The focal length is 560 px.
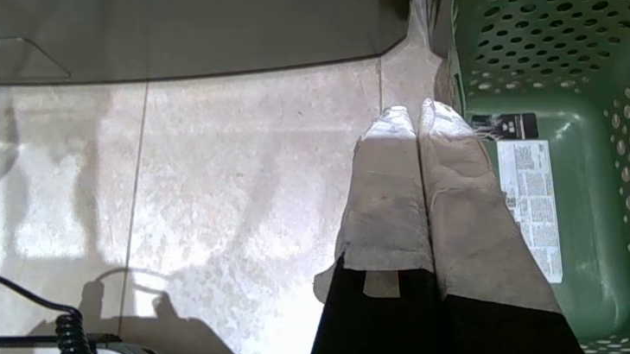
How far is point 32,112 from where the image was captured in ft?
2.732

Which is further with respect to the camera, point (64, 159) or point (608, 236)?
point (64, 159)

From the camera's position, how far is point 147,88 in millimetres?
825

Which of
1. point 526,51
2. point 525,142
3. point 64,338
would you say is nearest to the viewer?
point 64,338

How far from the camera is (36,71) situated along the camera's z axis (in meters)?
0.786

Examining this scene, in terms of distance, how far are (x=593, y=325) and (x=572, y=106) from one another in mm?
283

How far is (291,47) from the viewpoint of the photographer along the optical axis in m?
0.743

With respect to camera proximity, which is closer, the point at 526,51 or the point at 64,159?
the point at 526,51

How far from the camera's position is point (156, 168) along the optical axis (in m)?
0.792

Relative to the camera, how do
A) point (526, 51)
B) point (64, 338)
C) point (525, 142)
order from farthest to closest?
point (525, 142) > point (526, 51) > point (64, 338)

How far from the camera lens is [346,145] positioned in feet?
2.523

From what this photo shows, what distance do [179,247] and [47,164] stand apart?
0.226 meters

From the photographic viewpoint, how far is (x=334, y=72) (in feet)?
2.630

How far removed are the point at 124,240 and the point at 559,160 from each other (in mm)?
590

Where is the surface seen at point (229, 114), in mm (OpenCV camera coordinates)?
(-119, -90, 802)

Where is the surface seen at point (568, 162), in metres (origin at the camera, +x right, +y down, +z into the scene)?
(0.342, -0.019, 0.724)

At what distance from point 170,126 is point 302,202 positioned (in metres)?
0.220

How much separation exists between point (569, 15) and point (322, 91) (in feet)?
1.151

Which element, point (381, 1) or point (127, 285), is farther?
point (127, 285)

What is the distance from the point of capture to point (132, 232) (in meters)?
0.772

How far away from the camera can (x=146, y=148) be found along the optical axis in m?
0.802

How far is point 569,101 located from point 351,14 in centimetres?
31.7

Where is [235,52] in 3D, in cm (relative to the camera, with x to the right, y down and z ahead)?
(-10.3, -16.6, 74.4)
